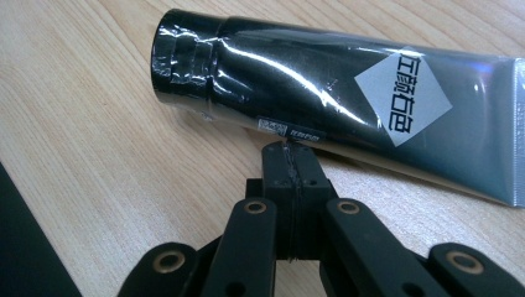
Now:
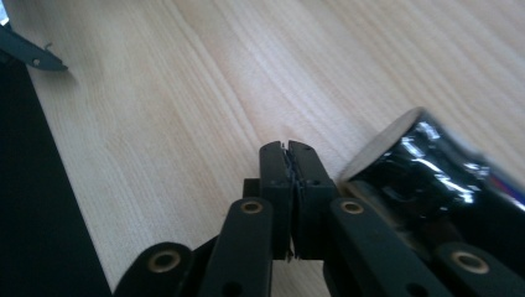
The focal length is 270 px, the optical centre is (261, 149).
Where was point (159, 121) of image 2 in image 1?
[44, 46]
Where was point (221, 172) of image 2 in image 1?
[100, 73]
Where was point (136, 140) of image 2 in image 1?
[26, 65]
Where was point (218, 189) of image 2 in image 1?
[99, 86]
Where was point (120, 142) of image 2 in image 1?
[11, 70]
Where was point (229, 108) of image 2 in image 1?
[103, 22]
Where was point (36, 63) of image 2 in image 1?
out of view
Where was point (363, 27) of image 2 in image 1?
out of view
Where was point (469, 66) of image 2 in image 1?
out of view
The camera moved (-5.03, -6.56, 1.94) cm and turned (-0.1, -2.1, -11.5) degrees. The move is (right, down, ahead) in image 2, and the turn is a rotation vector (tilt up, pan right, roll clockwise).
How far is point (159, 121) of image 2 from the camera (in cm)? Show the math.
In image 1: (44, 46)
Lens distortion: small
Without the rotation = (44, 46) rotated by (0.1, 2.1, 11.5) degrees = (84, 9)
Parallax in y = 9 - 121 = -112 px
Pixels from centre = 9 - 149 = -140 px
Depth = (focal length · move down - pixels from centre · move ahead) / parallax = (270 · (-6.56) - (-140) · 1.94) / (-112) = (-1771.2 - (-271.6)) / (-112) = -1499.6 / (-112) = 13.4 cm
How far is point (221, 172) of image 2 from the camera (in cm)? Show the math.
In image 1: (100, 73)
Lens distortion: small
Without the rotation = (100, 73) rotated by (0.1, 2.1, 11.5) degrees = (131, 45)
Parallax in y = 45 - 172 = -127 px
Pixels from centre = 45 - 149 = -104 px
Depth = (focal length · move down - pixels from centre · move ahead) / parallax = (270 · (-6.56) - (-104) · 1.94) / (-127) = (-1771.2 - (-201.76)) / (-127) = -1569.44 / (-127) = 12.4 cm
